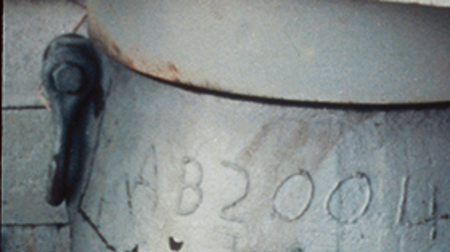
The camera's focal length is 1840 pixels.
the spot at (81, 124) range from camera (meters)	1.55
the lifting lug @ (69, 108) observed depth (meters)	1.53
the spot at (343, 21) depth from viewpoint (meters)	1.40
the spot at (256, 233) range from camera (meters)	1.45
lens-to-spot at (203, 145) distance (meters)	1.46
range the spot at (203, 145) to the spot at (81, 124) (meters)	0.15
